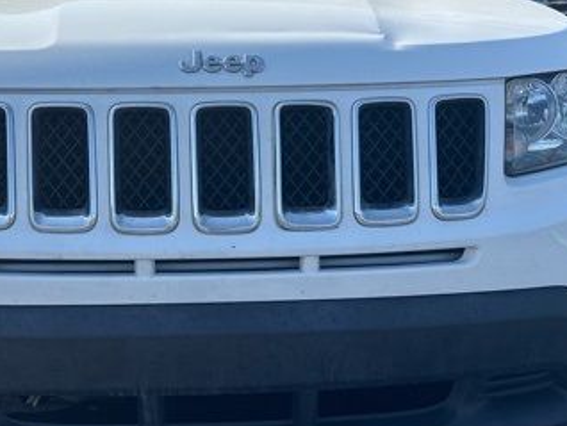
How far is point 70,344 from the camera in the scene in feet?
5.10

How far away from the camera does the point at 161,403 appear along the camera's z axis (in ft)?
5.40

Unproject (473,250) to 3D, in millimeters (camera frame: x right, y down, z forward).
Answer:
(370, 71, 1672)

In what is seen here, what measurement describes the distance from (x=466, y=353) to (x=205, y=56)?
768 millimetres

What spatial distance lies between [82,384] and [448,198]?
807 millimetres

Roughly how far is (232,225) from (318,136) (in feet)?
0.80

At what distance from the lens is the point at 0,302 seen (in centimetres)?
156

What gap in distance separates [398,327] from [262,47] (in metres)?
0.60

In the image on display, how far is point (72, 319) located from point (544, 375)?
3.27ft

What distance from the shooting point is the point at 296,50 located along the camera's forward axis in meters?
1.63

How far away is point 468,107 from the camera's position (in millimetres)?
1713

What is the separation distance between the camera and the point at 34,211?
5.18 ft

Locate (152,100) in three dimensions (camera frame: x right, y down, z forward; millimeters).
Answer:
(-252, -216, 1571)

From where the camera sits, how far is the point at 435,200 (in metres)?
1.66

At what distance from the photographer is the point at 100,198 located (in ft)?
5.15

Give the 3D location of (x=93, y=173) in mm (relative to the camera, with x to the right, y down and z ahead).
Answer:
(-363, -75, 1566)

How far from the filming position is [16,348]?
1.56 m

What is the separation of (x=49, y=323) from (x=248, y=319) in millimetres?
376
